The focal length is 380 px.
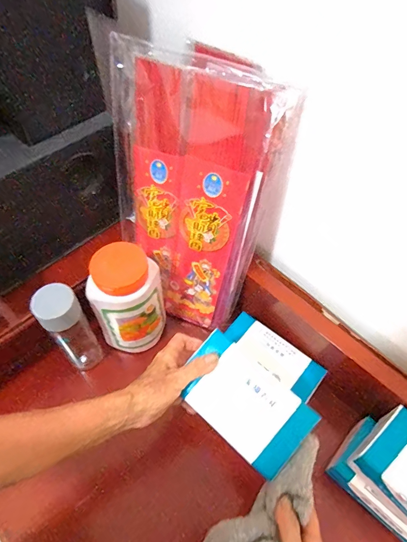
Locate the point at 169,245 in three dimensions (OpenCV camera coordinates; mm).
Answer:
(-52, -39, 572)

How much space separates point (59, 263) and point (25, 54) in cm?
28.6

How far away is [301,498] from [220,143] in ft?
1.30

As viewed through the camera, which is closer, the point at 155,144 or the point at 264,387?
the point at 155,144

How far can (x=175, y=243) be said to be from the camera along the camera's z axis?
1.848ft

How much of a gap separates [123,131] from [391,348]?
19.99 inches

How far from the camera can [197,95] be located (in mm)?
425

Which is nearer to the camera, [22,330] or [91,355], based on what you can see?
[22,330]

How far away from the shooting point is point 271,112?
40.7 centimetres

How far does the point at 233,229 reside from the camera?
50.8 cm

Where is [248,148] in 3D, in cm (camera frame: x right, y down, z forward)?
(5.2, -14.3, 43.7)

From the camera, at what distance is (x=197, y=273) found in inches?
22.66

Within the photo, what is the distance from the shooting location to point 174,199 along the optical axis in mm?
521

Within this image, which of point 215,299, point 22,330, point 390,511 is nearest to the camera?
point 390,511

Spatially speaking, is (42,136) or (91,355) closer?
(42,136)

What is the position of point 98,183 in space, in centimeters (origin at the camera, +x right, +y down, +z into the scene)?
(-15.6, -13.0, 55.8)

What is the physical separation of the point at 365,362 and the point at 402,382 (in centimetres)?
5.1

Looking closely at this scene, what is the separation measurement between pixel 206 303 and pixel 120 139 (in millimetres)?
279

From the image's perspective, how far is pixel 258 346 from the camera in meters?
0.57

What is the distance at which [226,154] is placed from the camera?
45.1 cm

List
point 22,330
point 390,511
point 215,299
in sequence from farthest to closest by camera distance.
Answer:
1. point 215,299
2. point 22,330
3. point 390,511

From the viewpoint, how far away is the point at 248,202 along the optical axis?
1.562ft

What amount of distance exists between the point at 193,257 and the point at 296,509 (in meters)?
0.34
